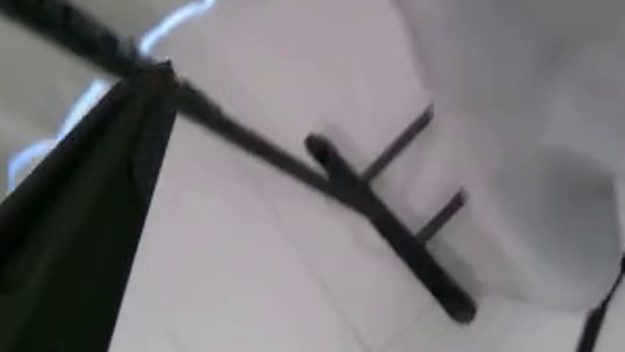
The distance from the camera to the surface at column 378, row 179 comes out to 44.4in.
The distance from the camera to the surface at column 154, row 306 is 49.5in.
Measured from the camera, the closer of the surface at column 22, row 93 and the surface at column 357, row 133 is the surface at column 357, row 133.
